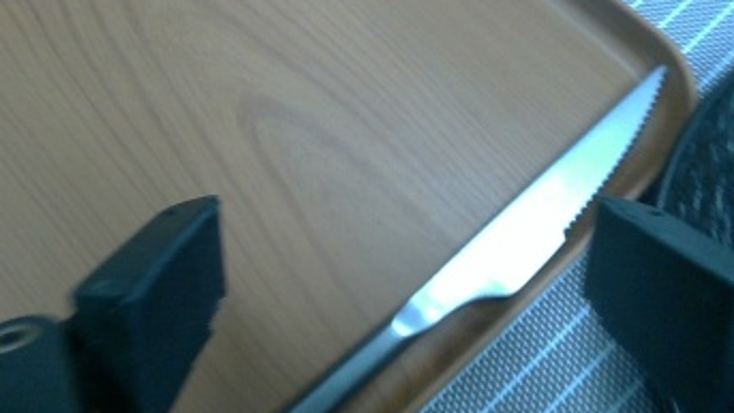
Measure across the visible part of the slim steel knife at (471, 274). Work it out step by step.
True size ≈ 1.8 cm
Edges: (453, 254), (493, 297)
Apparent size = √((493 − 453)² + (297 − 254)²) = 59 px
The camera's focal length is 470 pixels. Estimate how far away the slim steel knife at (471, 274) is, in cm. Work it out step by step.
Depth = focal length × true size / apparent size = 470 × 1.8 / 59 = 14.3 cm
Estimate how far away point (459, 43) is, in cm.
17.6
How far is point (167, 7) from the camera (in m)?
0.187
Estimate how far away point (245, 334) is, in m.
0.152
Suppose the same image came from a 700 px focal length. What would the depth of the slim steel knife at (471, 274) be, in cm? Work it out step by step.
Depth = focal length × true size / apparent size = 700 × 1.8 / 59 = 21.4 cm
